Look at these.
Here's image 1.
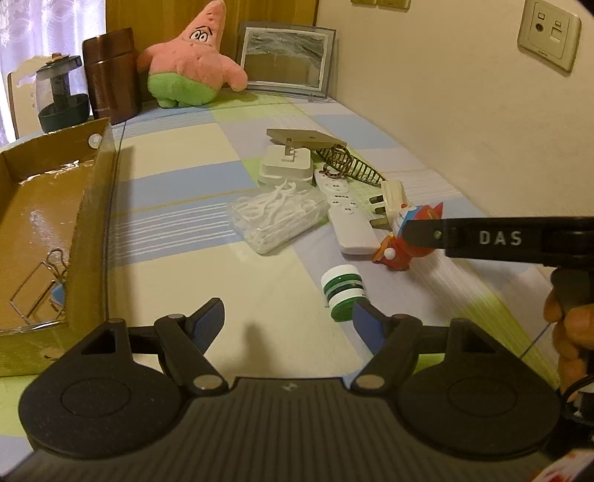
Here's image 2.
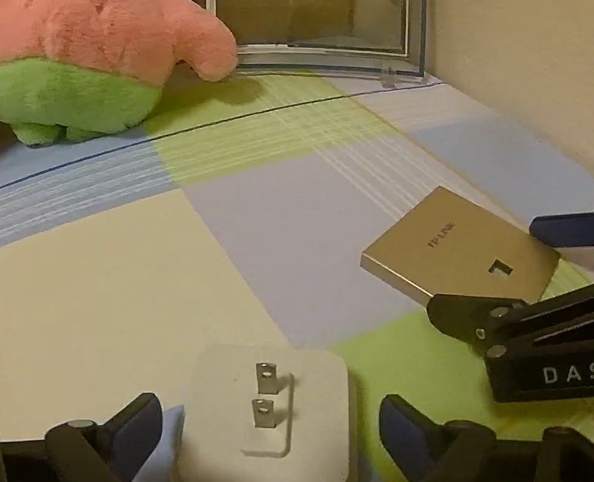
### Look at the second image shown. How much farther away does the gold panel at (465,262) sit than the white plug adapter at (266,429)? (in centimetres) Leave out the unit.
8.9

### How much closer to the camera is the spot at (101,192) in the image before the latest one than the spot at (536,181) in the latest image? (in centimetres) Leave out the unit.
6.8

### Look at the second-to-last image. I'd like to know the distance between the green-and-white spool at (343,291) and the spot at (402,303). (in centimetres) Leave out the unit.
6.7

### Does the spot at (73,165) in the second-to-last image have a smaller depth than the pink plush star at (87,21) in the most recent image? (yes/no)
no

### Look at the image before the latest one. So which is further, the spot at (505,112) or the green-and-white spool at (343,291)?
spot at (505,112)

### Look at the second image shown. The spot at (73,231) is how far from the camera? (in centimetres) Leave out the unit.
24.9

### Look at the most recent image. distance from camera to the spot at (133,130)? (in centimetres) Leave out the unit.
33.5

